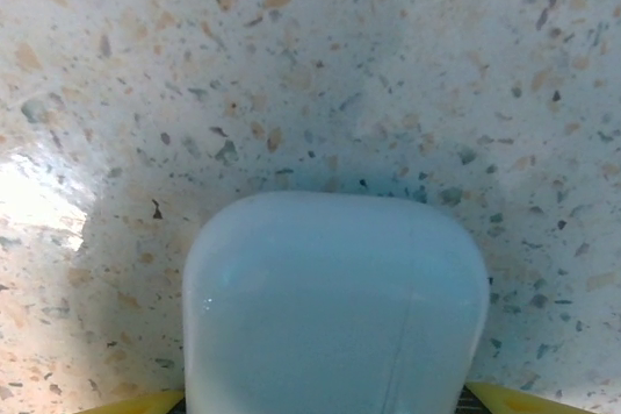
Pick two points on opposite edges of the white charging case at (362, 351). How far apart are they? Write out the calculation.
Real span: about 4.6 cm
Opposite edges: (185, 351), (474, 351)
Apparent span = 474 - 185 = 289 px
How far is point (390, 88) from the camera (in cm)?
6.6
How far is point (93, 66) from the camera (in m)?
0.06
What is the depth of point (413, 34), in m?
0.06
